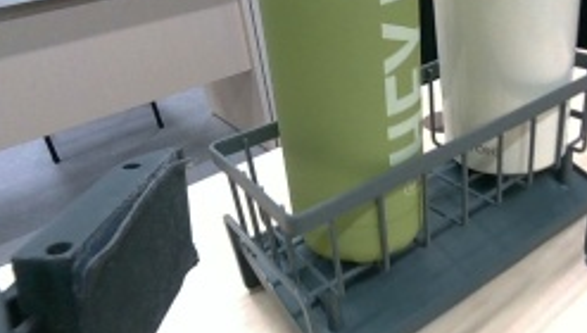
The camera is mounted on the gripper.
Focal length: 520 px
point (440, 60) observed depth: 31 cm
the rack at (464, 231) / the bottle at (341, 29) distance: 17 cm
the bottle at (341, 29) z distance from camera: 20 cm
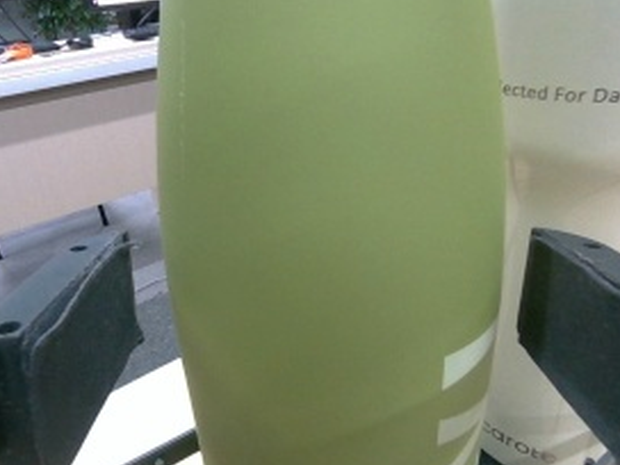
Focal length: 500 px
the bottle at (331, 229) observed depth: 6 cm
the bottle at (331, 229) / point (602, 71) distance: 10 cm
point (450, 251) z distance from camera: 6 cm
